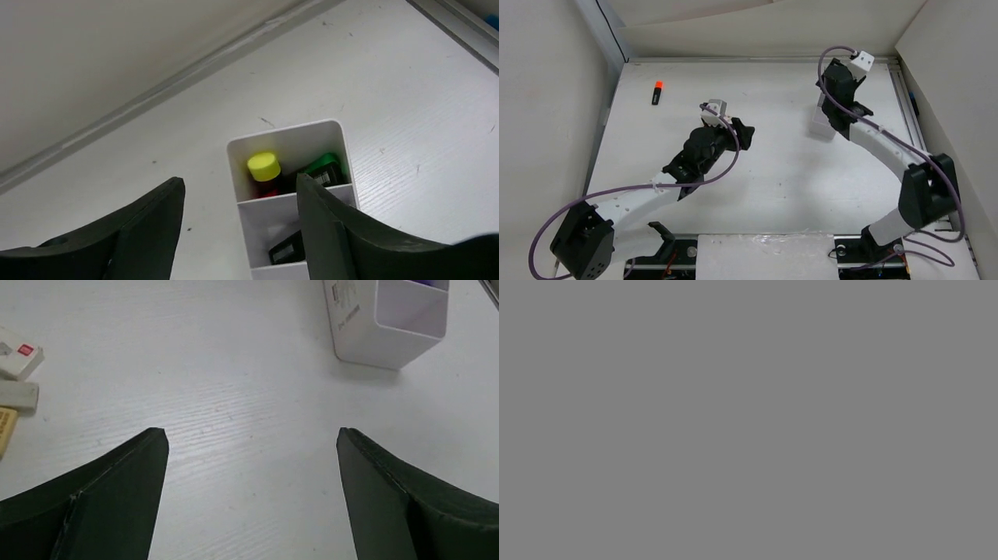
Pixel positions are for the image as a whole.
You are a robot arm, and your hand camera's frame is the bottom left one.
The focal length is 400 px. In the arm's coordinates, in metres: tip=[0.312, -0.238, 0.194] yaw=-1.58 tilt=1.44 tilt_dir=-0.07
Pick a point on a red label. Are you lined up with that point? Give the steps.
Red label: pixel (26, 350)
Spot straight below the gripper: (163, 533)
Gap right in the picture ≈ -0.120 m
Gap up in the picture ≈ 0.119 m
Picture right, in the arm's axes = (cos(yaw), sin(yaw)) = (cos(-1.58), sin(-1.58)) = (-0.009, -1.000)
Picture up, in the arm's axes = (-sin(yaw), cos(yaw)) = (1.000, -0.009)
Move = gap right * picture right + gap up * picture up = -0.120 * (-0.009, -1.000) + 0.119 * (1.000, -0.009) = (0.120, 0.119) m
Goal = tip + move = (0.312, -0.238) + (0.120, 0.119) = (0.432, -0.119) m
Length of the move = sqrt(0.120^2 + 0.119^2) = 0.169 m
Lined up (within 0.02 m)? 0.169 >= 0.02, so no
